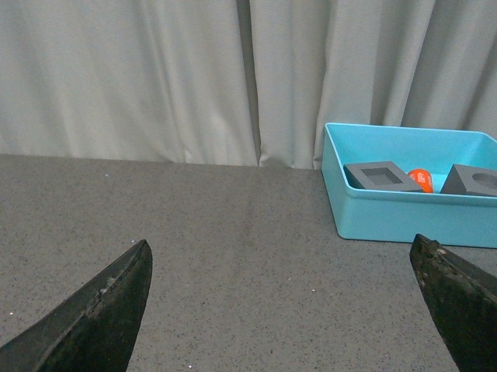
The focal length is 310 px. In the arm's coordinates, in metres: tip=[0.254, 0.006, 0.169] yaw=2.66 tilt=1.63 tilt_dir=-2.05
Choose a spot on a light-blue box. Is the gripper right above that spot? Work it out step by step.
Light-blue box: at (404, 217)
Where the gripper would land: below the image
Offset right in the image ≈ 0.224 m
Offset up in the image ≈ 0.304 m
Image right, in the arm's axes = (cos(yaw), sin(yaw)) = (cos(2.66), sin(2.66)) = (-0.886, 0.463)
Image up, in the arm's axes = (-sin(yaw), cos(yaw)) = (-0.463, -0.886)
Move = offset right × image right + offset up × image up = 0.224 × (-0.886, 0.463) + 0.304 × (-0.463, -0.886) = (-0.339, -0.166) m
New position = tip + move = (0.254, 0.006) + (-0.339, -0.166) = (-0.085, -0.160) m
Distance to move = √((-0.339)² + (-0.166)²) = 0.377 m
Lined up (within 0.02 m)? 0.377 ≥ 0.02, so no
